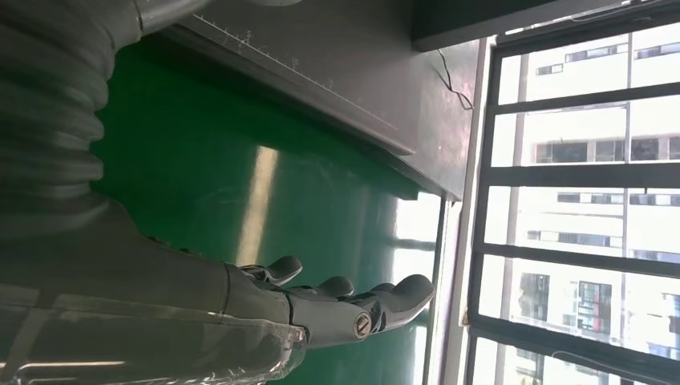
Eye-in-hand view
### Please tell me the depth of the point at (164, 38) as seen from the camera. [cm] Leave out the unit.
20.8

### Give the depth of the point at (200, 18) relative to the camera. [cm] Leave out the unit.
20.6

